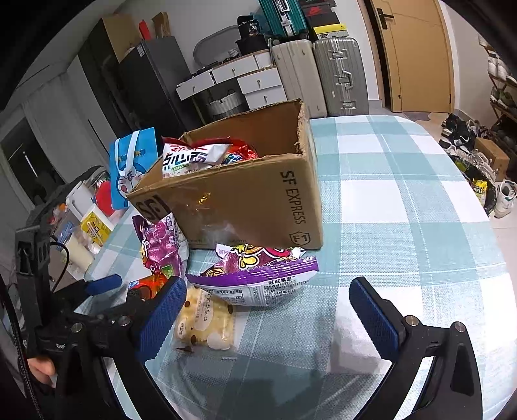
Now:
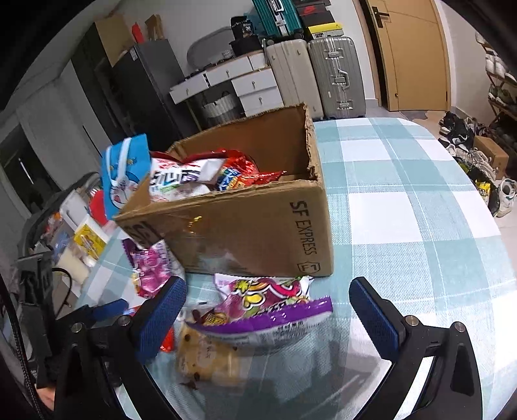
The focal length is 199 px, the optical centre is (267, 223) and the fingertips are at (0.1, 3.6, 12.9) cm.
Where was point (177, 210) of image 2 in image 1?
[186, 182]
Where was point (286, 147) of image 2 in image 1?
[284, 137]
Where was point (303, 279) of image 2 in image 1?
[295, 249]
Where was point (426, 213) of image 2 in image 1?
[413, 199]
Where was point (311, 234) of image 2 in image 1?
[300, 203]
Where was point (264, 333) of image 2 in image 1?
[256, 287]
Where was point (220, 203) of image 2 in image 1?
[223, 174]
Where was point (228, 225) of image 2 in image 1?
[230, 196]
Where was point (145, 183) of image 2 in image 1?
[157, 165]
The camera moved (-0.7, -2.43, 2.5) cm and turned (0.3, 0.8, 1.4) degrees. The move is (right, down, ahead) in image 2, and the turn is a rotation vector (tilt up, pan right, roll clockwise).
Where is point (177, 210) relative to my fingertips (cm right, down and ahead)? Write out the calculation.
Same point in image 1: (186, 182)
Lens distortion: too large to triangulate
Estimated depth ~ 14.2 cm
Right of the camera ~ -7.0 cm
Down from the camera ~ -1.0 cm
From the fingertips = (right, down, depth) - fingertips = (-7.0, -1.0, 14.2) - (0.1, 3.6, 12.9) = (-7.1, -4.6, 1.3) cm
Between the fingers? no
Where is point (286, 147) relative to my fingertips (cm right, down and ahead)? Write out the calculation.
Same point in image 1: (284, 137)
Lens distortion: small
Corrected for the turn = (284, 137) rotated by (-0.3, -0.8, -1.4) degrees = (279, 138)
Shift in y = 138 - 147 = -9 px, too small to triangulate
Estimated depth ~ 26.8 cm
Right of the camera ~ 2.7 cm
Down from the camera ~ -10.8 cm
From the fingertips = (right, down, depth) - fingertips = (2.7, -10.8, 26.8) - (0.1, 3.6, 12.9) = (2.6, -14.4, 13.9) cm
Between the fingers? no
